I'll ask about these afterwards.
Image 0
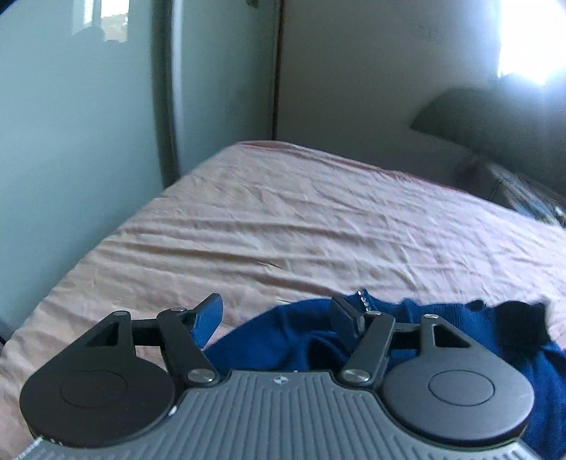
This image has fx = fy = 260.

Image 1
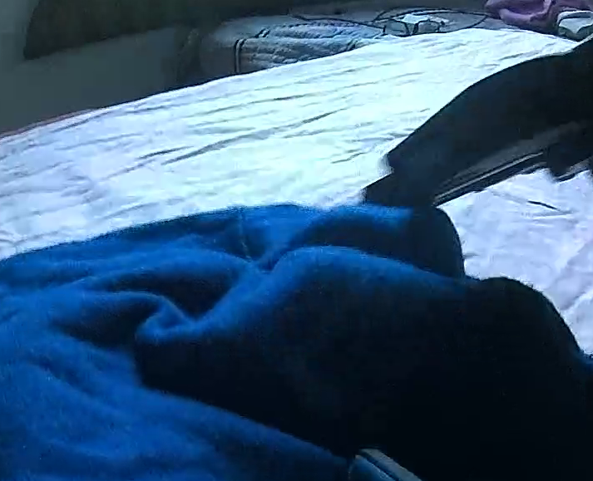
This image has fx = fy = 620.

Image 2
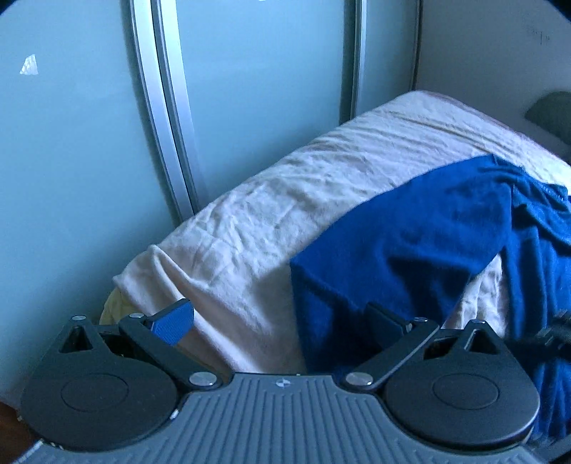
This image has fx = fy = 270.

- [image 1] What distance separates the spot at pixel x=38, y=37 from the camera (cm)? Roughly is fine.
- 128 cm
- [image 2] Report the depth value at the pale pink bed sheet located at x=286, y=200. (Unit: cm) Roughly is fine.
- 25 cm
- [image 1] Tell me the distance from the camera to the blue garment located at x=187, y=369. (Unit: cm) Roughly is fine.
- 17 cm
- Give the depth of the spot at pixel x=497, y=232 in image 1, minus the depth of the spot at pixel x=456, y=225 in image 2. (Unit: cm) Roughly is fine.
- 10 cm
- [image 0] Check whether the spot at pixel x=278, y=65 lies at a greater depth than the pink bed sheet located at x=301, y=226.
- Yes
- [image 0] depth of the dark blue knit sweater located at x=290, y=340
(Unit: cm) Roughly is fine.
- 20 cm
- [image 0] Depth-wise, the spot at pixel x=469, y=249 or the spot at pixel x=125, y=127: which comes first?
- The spot at pixel x=469, y=249
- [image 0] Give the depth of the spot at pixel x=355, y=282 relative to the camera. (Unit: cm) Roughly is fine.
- 27 cm
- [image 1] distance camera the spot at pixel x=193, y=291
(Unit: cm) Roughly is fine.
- 22 cm
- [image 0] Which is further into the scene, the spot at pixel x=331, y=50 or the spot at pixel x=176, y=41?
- The spot at pixel x=331, y=50
